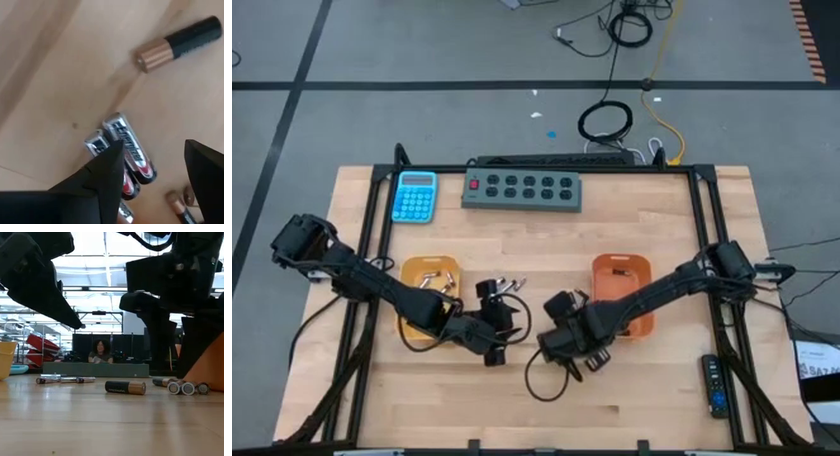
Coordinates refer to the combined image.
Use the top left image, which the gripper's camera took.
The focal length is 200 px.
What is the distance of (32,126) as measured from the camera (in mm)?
117

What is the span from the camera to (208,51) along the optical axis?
119 mm

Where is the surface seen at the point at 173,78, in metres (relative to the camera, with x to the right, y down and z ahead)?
(0.037, -0.021, 0.120)

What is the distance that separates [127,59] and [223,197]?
82mm

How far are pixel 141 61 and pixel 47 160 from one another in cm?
7.9

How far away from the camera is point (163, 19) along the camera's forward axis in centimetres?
11.0

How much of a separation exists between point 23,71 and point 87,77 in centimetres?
3.2

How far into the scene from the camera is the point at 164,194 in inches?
5.70

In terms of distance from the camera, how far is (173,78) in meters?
0.12

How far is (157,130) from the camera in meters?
0.13

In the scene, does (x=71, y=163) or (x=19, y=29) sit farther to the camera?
(x=71, y=163)

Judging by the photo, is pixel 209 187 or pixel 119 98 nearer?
pixel 209 187

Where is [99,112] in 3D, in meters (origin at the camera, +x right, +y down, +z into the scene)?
(-0.007, 0.000, 0.120)

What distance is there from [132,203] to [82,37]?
11.3 centimetres

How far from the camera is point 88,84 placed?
0.375 ft

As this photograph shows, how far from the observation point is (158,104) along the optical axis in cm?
12.4
